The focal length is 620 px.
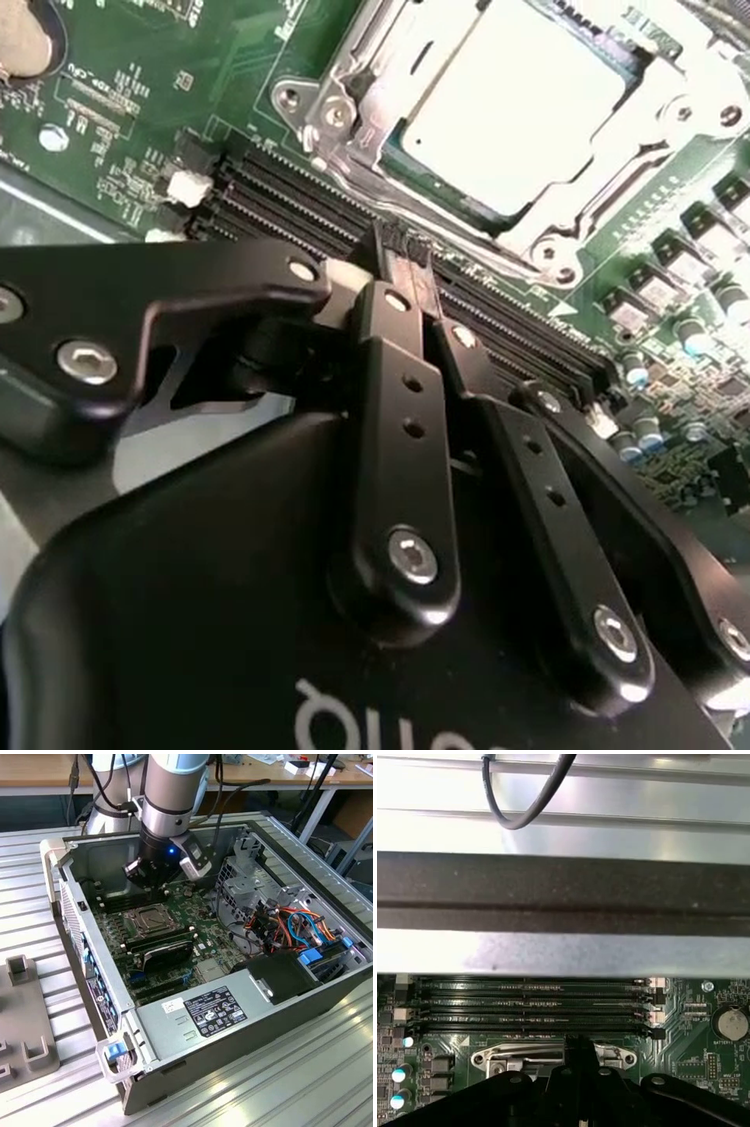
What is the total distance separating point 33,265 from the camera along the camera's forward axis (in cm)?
8.0

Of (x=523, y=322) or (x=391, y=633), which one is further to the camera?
(x=523, y=322)

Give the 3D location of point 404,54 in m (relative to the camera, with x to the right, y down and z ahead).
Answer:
(0.007, -0.076, 0.146)

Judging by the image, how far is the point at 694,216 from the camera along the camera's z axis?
17.5 cm

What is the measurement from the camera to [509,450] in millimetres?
99

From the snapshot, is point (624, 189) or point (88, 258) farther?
point (624, 189)

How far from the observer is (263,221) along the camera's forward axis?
0.596ft

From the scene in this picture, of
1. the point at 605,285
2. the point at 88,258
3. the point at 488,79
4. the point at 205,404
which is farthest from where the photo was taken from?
the point at 605,285

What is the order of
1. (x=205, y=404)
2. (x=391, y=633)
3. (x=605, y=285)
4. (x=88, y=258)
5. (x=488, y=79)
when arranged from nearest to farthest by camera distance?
(x=391, y=633), (x=88, y=258), (x=205, y=404), (x=488, y=79), (x=605, y=285)

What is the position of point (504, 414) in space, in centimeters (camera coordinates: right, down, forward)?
(2.2, 0.7, 10.8)

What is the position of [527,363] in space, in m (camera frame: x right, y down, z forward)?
(0.051, -0.004, 0.212)

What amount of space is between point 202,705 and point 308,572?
2.0 centimetres

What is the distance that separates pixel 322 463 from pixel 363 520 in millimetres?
17

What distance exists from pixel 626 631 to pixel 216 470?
5.4 centimetres

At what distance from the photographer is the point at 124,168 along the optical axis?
6.95 inches

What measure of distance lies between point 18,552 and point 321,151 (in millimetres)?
131

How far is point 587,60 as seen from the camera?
0.472ft

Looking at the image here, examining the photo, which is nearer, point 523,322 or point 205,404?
point 205,404

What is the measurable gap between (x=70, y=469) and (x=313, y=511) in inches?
1.18

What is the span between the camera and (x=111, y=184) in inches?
7.11

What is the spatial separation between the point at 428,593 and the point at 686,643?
5.0cm

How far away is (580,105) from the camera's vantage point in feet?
0.493

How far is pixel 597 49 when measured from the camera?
0.474 ft
